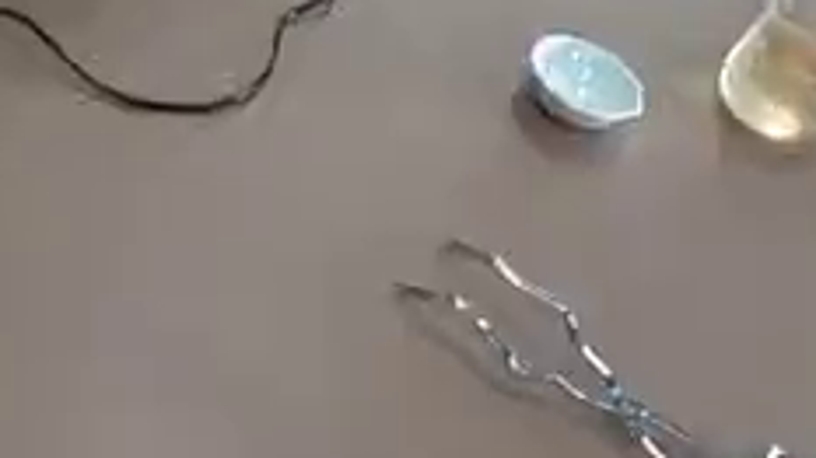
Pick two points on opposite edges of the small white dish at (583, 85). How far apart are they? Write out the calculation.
Real size: about 6.7 cm
Edge pixels: (530, 59), (639, 113)
Size in the image = sqrt((639 - 530)^2 + (113 - 59)^2) = 122 px
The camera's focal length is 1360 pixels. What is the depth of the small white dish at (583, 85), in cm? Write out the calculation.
Depth = focal length * real size / size in the image = 1360 * 6.7 / 122 = 74.7 cm
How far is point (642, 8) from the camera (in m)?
0.852
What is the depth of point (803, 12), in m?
0.762
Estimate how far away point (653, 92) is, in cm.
80.1
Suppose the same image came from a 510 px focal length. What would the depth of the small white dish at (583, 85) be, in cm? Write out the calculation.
Depth = focal length * real size / size in the image = 510 * 6.7 / 122 = 28.0 cm
